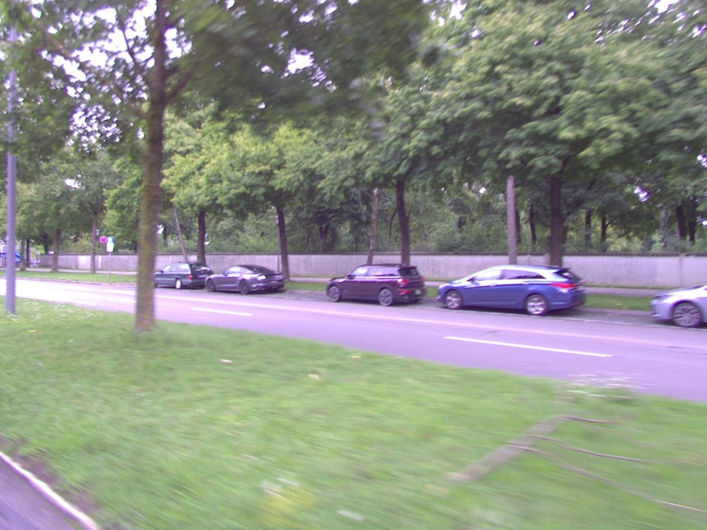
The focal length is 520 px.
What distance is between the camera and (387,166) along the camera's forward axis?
20000 mm

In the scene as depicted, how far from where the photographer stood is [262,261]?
4614cm

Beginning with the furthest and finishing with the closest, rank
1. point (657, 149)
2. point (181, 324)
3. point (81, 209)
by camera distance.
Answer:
point (81, 209)
point (657, 149)
point (181, 324)

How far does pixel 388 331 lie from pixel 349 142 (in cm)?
1190

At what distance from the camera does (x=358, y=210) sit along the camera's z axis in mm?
39932

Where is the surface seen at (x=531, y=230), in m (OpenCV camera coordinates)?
(19.49, -3.66, 57.38)

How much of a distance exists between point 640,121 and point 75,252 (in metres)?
78.4

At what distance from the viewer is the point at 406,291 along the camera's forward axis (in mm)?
18554

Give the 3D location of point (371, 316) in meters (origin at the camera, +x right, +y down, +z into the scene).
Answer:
(0.51, 1.44, 15.08)

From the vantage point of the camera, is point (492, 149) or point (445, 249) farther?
point (445, 249)

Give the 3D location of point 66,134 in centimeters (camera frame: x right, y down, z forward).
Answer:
(-507, -224, 911)

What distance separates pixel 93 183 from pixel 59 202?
9.96 feet

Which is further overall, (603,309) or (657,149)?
(603,309)

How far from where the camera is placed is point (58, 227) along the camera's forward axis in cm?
4594

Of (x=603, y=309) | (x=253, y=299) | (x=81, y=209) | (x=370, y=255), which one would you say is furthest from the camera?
(x=81, y=209)

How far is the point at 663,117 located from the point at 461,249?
67.9 feet

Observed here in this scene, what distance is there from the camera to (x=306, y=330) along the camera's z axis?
37.7 feet

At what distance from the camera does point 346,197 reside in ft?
75.4

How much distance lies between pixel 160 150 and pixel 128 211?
27391 mm

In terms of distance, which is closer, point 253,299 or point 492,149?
point 492,149

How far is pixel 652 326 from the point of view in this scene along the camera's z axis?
13451mm

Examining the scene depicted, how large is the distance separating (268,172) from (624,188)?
23.4 meters

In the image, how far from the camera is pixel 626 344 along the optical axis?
9.89 metres
